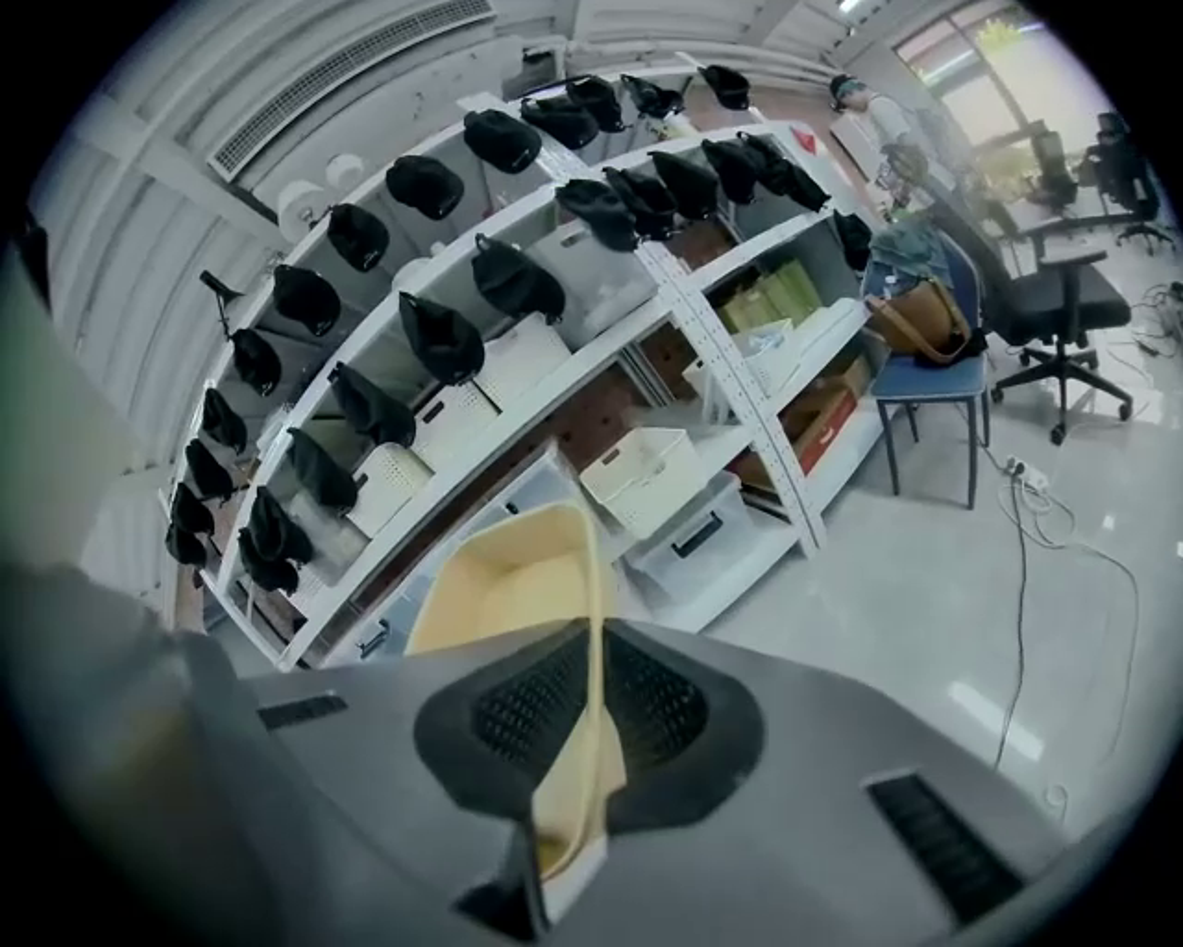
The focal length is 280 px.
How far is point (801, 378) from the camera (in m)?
0.736
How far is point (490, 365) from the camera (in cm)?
62.3
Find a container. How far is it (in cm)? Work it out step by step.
Location: (651, 472)
Endpoints: (608, 510), (688, 439)
Size in the image = sqrt((688 - 608)^2 + (510 - 439)^2) = 107 px
Real size: about 23.4 cm
Distance = focal length * real size / size in the image = 280 * 23.4 / 107 = 61.2 cm
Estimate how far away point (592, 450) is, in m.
1.328
